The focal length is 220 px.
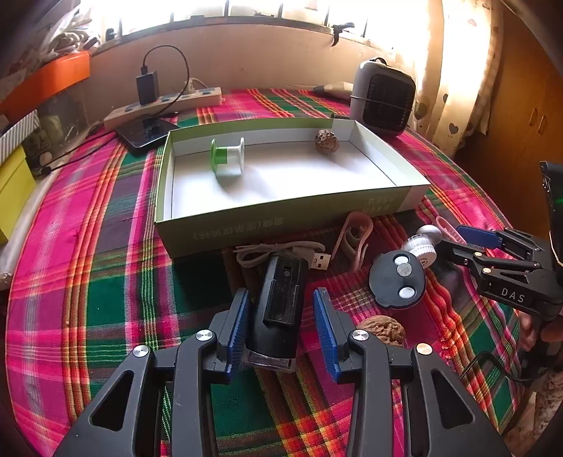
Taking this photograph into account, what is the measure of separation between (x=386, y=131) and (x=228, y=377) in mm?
410

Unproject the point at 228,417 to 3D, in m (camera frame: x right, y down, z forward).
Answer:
(-0.028, 0.093, 0.082)

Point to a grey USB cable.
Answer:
(297, 248)

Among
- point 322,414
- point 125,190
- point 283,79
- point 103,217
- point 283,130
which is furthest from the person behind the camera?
point 283,79

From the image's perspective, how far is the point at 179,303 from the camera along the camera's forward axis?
0.394 ft

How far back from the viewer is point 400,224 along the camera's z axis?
18.5 cm

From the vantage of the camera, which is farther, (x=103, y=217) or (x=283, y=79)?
(x=283, y=79)

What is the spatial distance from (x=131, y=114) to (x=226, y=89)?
26.3 cm

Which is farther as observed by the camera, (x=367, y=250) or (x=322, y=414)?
(x=367, y=250)

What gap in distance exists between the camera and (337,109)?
41.5 cm

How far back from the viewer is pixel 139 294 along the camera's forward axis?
0.389ft

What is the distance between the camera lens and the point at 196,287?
0.128 m

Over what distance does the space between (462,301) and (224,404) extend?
7.83 inches

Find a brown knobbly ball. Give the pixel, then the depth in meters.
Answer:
(326, 141), 0.229 meters

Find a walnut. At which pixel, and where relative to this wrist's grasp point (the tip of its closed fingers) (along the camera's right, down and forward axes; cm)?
(384,332), offset (5.5, 1.5, -3.2)

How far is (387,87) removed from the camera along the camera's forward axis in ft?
0.849

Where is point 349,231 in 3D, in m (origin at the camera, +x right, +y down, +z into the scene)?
(0.051, -0.005, 0.155)

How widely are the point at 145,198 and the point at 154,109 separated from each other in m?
0.273

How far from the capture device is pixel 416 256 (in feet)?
0.451

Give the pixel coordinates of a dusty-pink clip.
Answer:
(355, 236)

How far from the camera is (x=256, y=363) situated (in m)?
0.093
